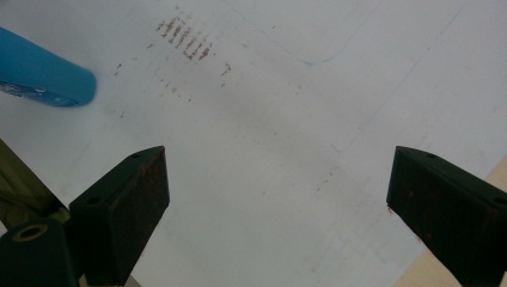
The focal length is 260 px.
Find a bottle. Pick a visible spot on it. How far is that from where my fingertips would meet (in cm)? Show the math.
Where the fingertips would meet: at (273, 158), depth ~ 11.2 cm
Bottle: at (42, 74), depth ~ 26.6 cm
Ahead = object depth - fingertip depth = 26.6 - 11.2 = 15.4 cm
Right of the fingertips ~ -22.6 cm
Down from the fingertips ~ -7.7 cm
Straight-line distance = sqrt(ahead**2 + right**2 + down**2) = sqrt(15.4**2 + (-22.6)**2 + (-7.7)**2) = 28.4 cm
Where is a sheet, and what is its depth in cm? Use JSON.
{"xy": [275, 148], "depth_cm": 30.0}
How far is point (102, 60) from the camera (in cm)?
33.3
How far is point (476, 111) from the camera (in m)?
0.28
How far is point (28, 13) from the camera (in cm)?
35.2
